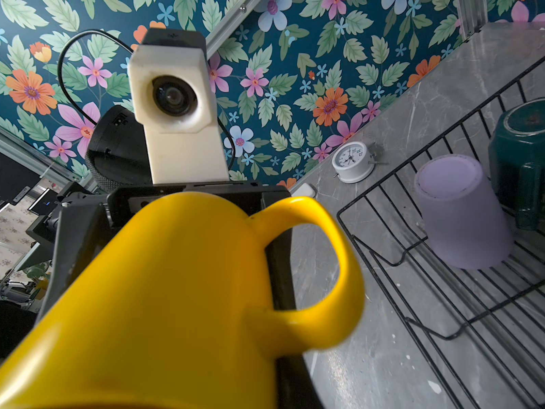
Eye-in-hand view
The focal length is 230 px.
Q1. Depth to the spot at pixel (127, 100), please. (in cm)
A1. Roughly 53.7 centimetres from the viewpoint.

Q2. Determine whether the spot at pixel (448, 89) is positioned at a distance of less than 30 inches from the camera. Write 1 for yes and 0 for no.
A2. 1

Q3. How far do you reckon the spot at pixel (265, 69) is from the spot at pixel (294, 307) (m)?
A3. About 0.592 metres apart.

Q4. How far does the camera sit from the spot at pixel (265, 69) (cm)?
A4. Close to 56.3 centimetres.

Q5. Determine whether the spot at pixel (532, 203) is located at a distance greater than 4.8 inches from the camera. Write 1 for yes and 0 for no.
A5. 1

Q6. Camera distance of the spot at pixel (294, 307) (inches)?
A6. 3.6 inches.

